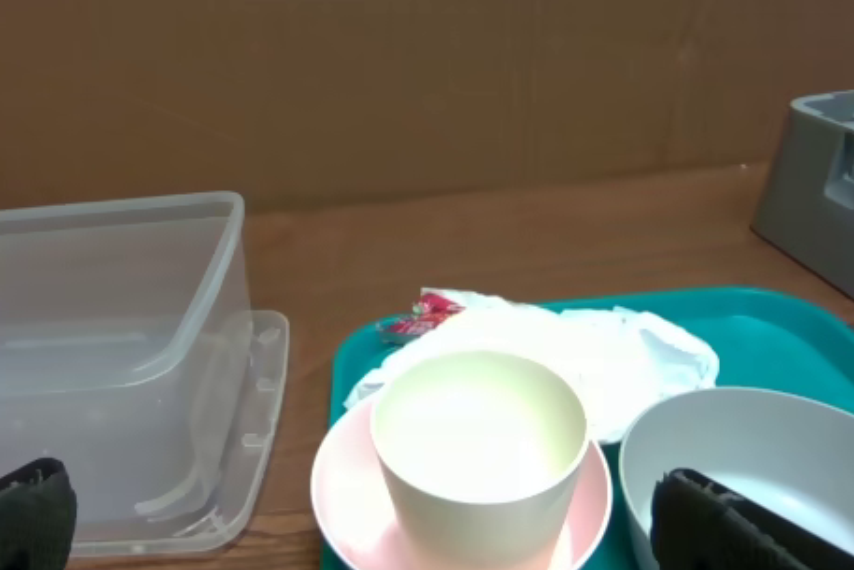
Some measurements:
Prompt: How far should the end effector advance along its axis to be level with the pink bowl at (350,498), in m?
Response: 0.113

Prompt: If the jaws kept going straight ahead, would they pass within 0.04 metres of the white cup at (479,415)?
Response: no

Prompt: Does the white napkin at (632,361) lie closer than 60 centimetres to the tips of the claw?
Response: yes

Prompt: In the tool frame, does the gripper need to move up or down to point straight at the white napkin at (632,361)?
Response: down

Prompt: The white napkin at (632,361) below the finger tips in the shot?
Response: no

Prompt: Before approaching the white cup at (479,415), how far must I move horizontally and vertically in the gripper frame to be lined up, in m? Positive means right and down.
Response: (0.044, 0.078)

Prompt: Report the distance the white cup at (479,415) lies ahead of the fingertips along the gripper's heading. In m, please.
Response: 0.116

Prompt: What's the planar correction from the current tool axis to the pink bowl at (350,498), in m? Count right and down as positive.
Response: (-0.006, 0.118)

